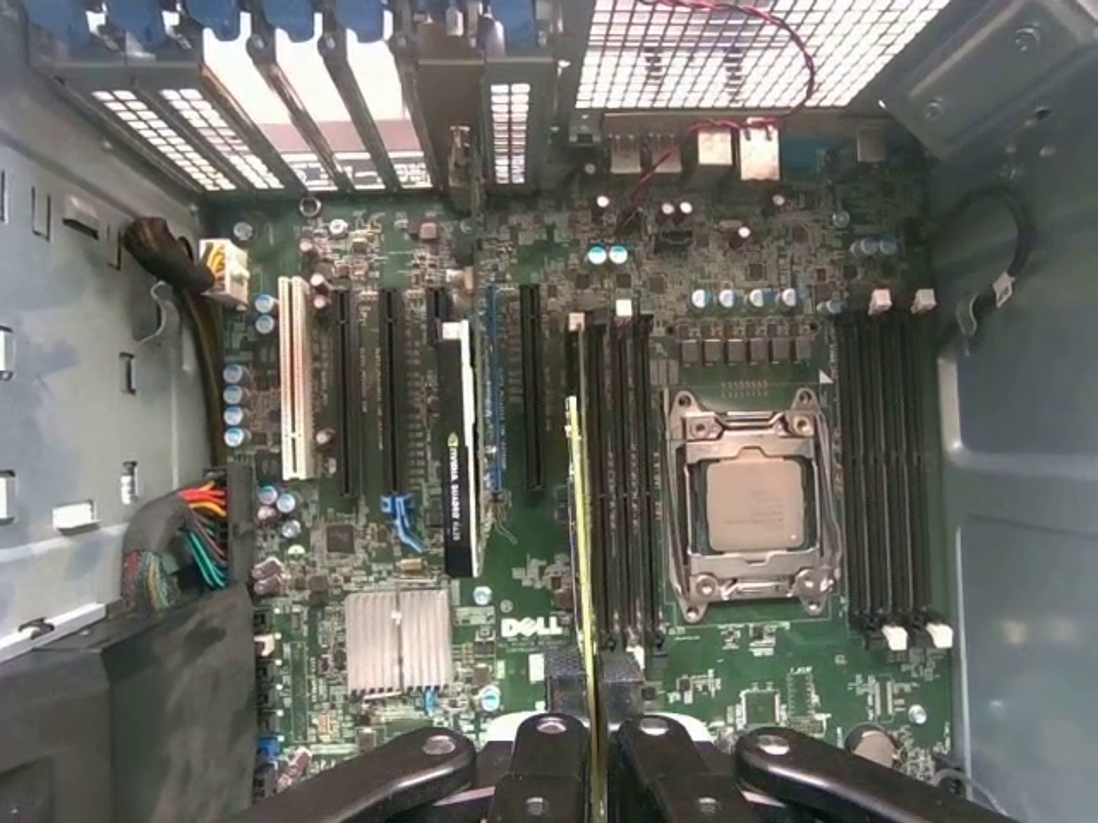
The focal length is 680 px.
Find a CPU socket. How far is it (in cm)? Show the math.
Position in the image: (752, 527)
Edges: (745, 412), (756, 598)
Span in the image = √((756 − 745)² + (598 − 412)²) = 186 px
Physical span ≈ 8.3 cm
Depth = focal length × physical span ÷ span in the image = 680 × 8.3 ÷ 186 = 30.3 cm
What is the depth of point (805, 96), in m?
0.267
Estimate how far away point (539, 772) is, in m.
0.101
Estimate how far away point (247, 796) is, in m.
0.263
